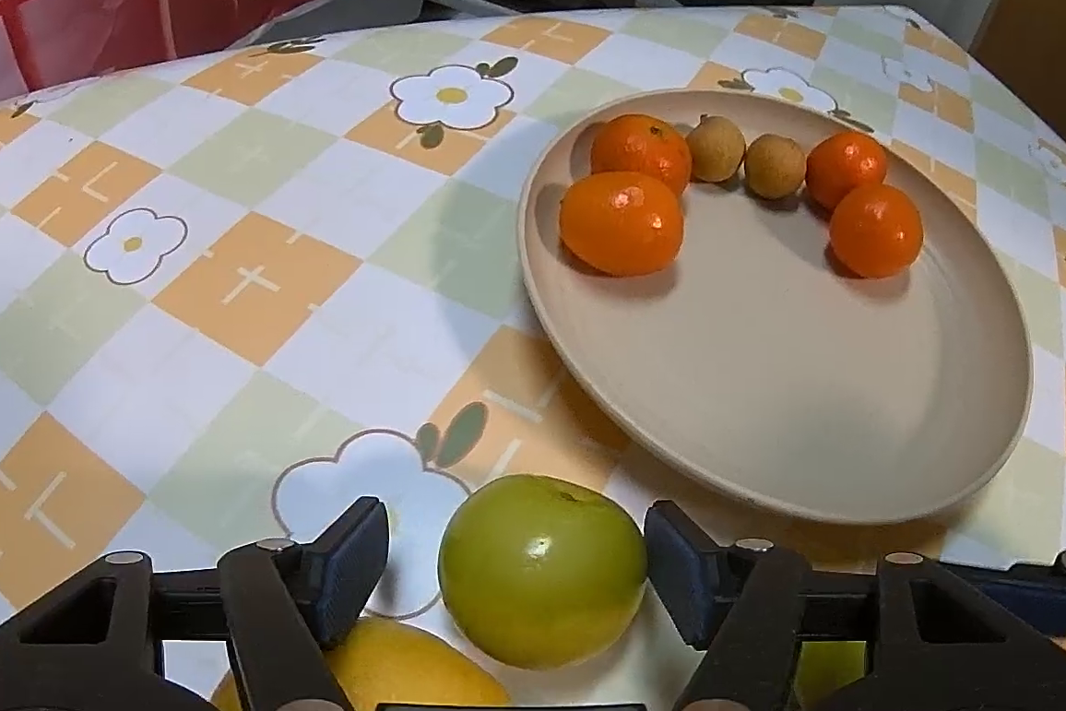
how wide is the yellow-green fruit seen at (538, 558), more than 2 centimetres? yes
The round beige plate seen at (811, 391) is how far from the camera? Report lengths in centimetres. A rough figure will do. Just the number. 21
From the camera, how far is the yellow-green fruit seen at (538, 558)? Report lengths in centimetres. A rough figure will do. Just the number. 13
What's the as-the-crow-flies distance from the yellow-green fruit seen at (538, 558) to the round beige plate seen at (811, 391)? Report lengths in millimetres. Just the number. 129
